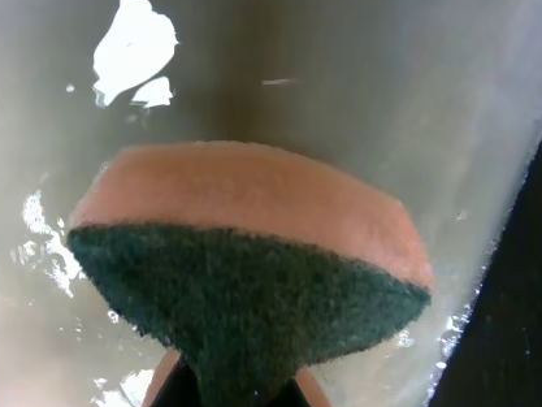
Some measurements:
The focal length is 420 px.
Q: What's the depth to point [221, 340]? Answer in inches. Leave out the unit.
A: 2.5
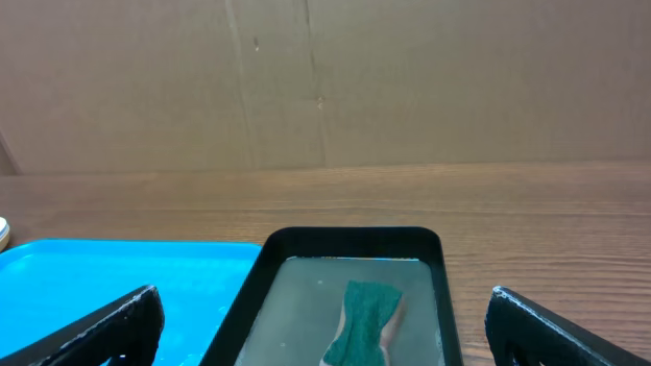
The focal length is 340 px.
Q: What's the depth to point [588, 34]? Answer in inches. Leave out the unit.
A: 19.0
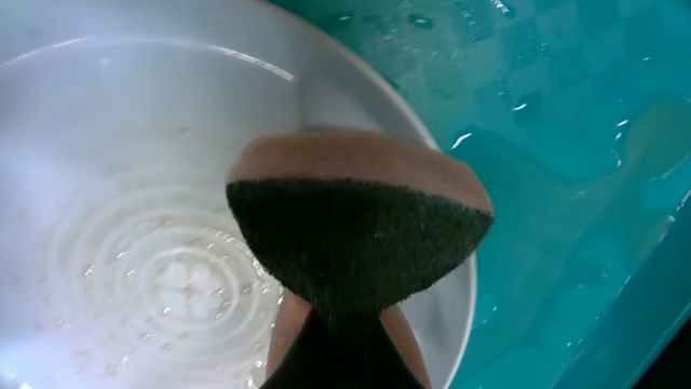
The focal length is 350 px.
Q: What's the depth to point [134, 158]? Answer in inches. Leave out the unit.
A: 4.1
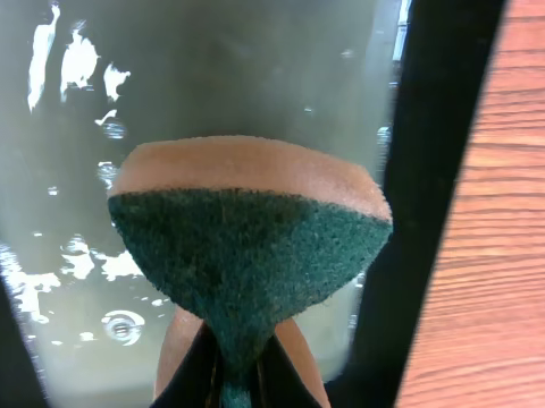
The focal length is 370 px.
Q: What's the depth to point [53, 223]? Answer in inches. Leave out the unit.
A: 5.8
